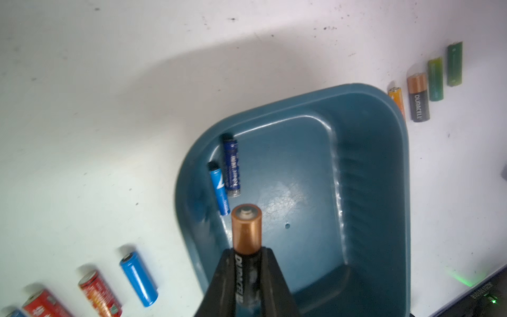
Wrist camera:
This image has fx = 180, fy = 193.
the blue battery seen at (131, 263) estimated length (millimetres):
50
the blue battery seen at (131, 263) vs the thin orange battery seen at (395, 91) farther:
thin orange battery
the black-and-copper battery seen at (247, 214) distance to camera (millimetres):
81
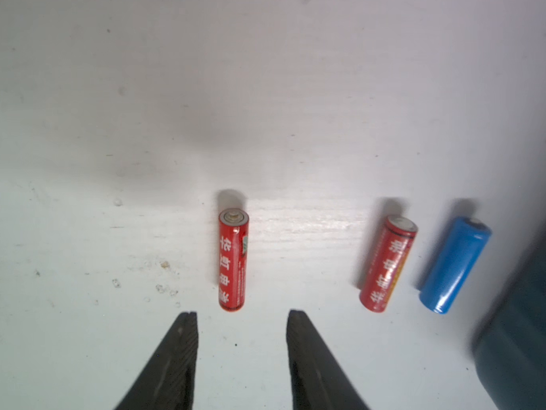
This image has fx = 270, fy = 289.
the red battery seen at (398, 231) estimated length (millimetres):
48
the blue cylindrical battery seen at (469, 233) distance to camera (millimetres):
121
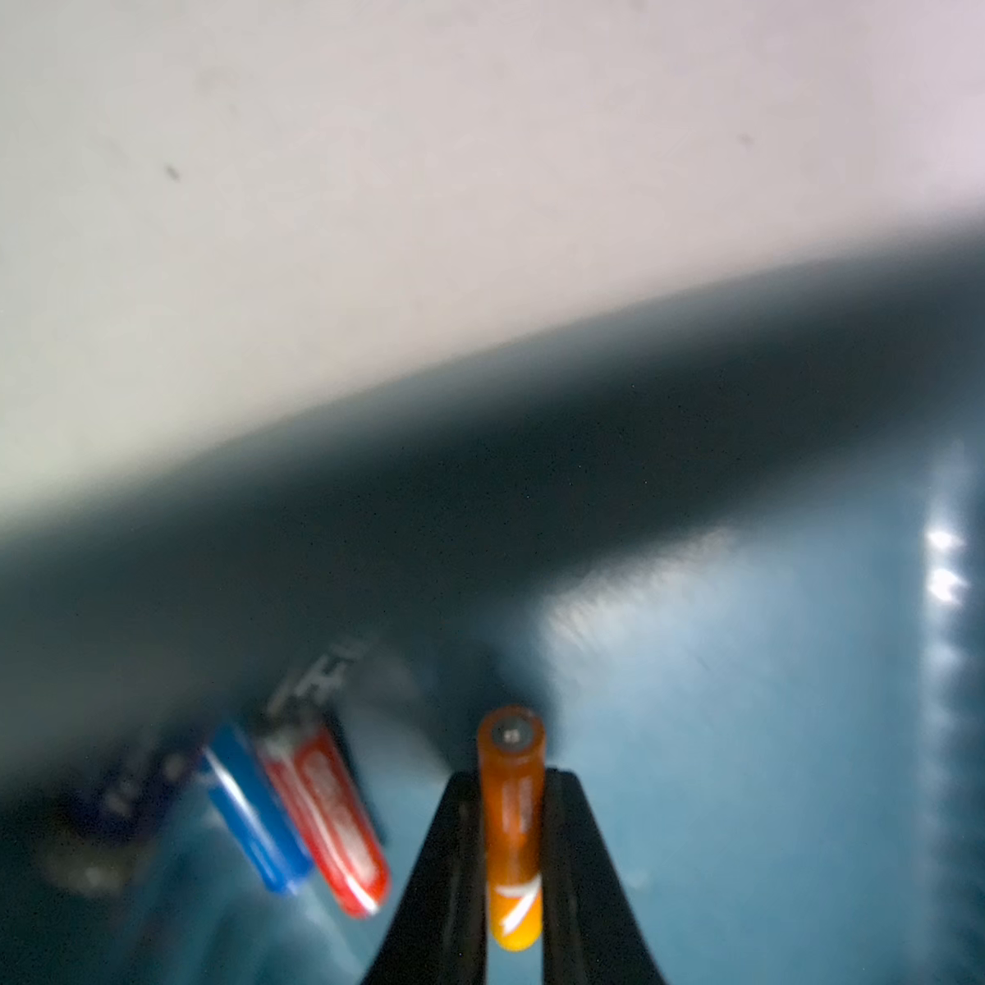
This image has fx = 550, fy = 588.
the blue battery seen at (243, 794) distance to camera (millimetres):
87
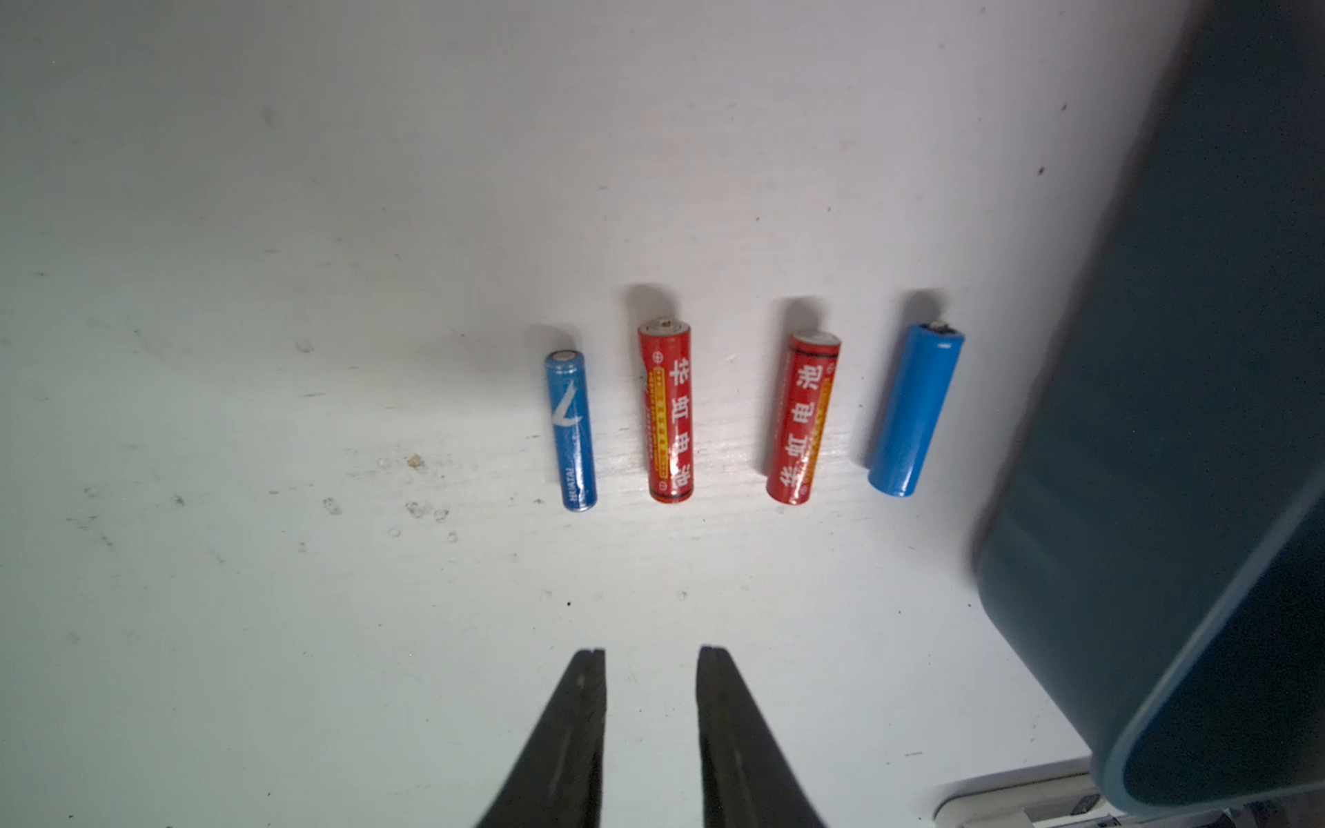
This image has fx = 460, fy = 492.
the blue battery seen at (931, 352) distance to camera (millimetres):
124
